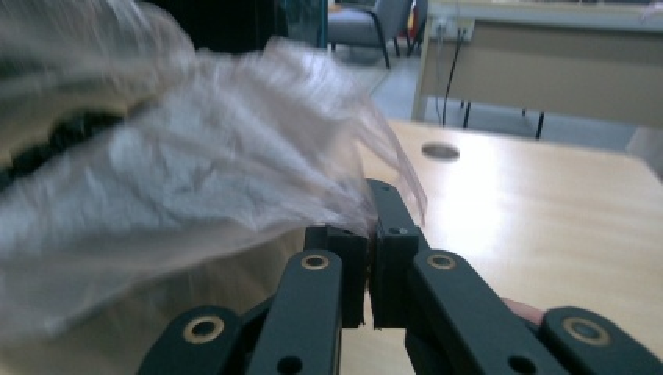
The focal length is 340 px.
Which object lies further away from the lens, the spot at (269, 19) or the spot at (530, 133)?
the spot at (530, 133)

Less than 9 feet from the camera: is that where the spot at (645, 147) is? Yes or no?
yes

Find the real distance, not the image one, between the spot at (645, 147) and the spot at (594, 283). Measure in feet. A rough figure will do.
6 feet

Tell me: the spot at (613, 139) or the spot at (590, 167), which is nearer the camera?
the spot at (590, 167)

